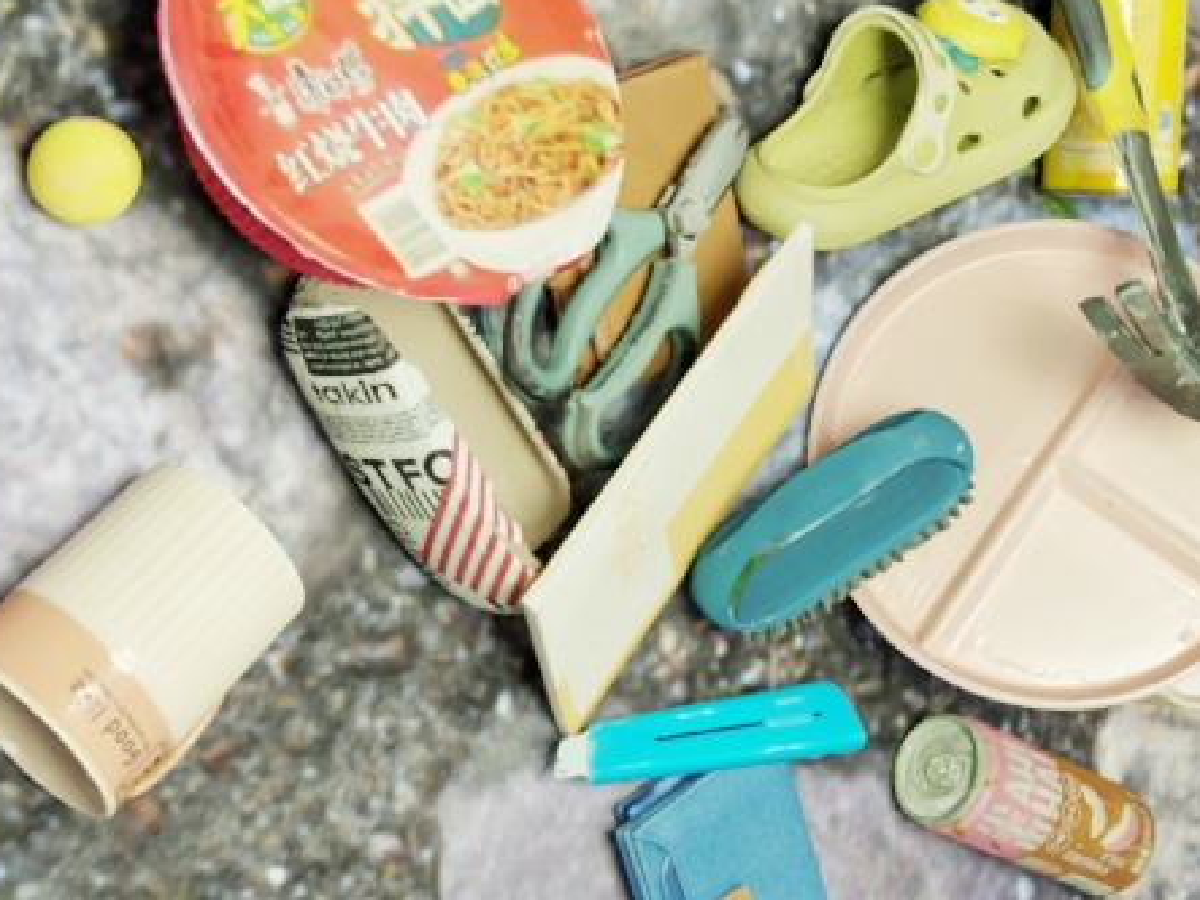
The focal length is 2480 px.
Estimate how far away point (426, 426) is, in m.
0.961
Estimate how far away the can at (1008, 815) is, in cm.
123.5
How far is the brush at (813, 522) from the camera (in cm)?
110.6
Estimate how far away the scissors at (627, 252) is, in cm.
106.1
